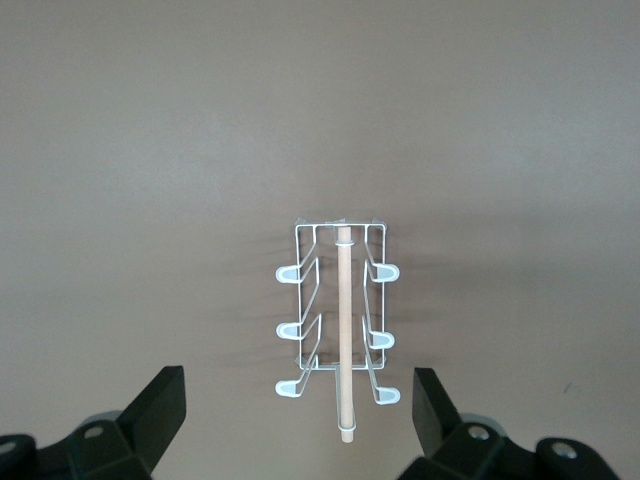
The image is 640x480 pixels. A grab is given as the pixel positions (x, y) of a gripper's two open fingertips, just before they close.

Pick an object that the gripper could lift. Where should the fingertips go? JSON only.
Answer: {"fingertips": [[331, 330], [359, 330]]}

